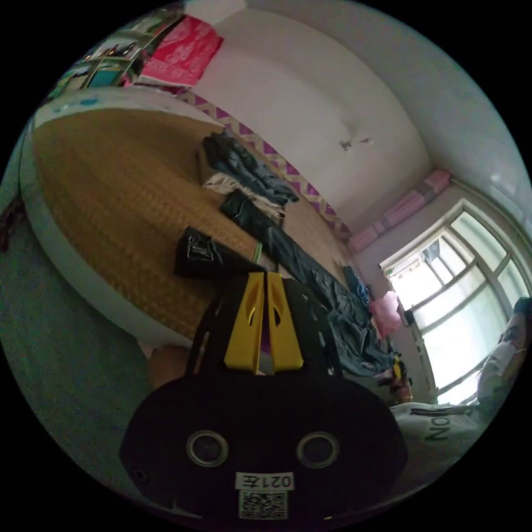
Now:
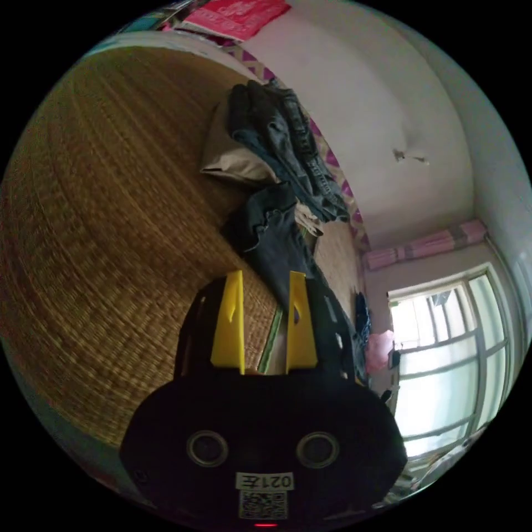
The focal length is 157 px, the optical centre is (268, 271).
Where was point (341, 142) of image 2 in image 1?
[294, 152]
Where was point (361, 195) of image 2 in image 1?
[326, 191]
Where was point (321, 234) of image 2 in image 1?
[284, 215]
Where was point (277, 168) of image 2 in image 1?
[238, 178]
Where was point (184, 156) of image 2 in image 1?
[192, 181]
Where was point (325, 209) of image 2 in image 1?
[277, 196]
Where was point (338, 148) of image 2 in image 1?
[293, 160]
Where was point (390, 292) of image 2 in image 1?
[382, 263]
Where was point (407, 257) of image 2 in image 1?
[386, 228]
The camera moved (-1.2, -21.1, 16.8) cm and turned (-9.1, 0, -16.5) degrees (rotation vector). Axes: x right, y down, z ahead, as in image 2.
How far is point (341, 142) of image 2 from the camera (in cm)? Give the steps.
In image 1: (294, 152)
Lens distortion: too large to triangulate
Depth ≈ 129.3 cm
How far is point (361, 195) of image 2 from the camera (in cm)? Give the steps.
In image 1: (326, 191)
Lens distortion: too large to triangulate
Depth ≈ 168.7 cm
